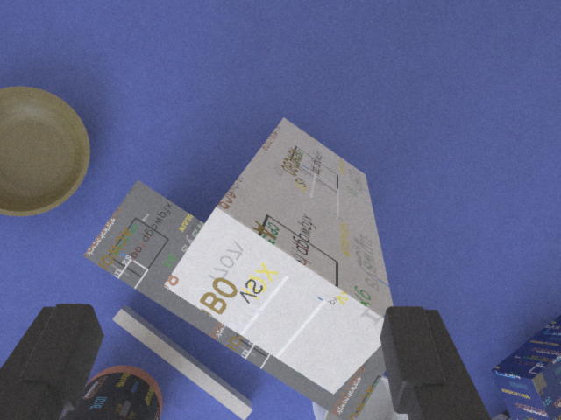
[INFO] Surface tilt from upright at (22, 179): 90°
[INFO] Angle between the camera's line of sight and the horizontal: 81°
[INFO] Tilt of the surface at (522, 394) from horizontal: 75°
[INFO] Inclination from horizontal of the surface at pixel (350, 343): 27°
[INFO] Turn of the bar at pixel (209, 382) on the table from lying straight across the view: 39°
